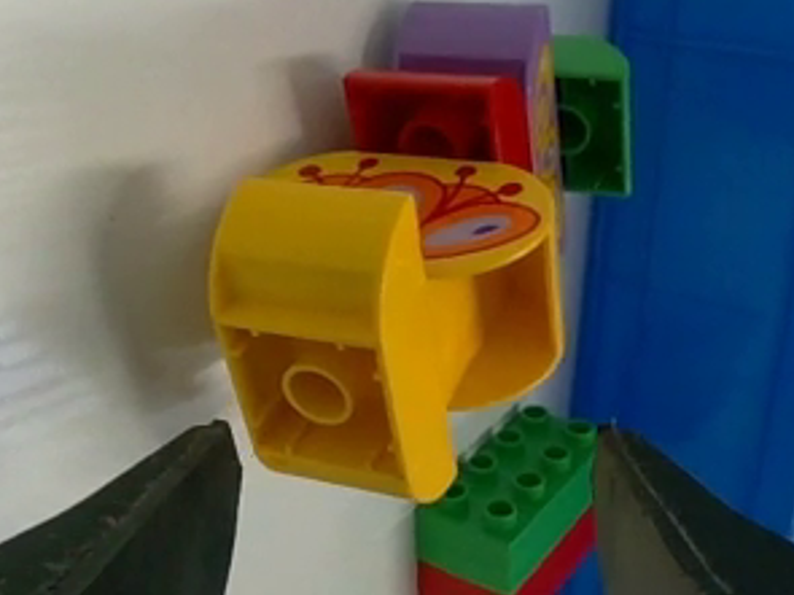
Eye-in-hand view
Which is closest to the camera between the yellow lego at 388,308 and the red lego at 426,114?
yellow lego
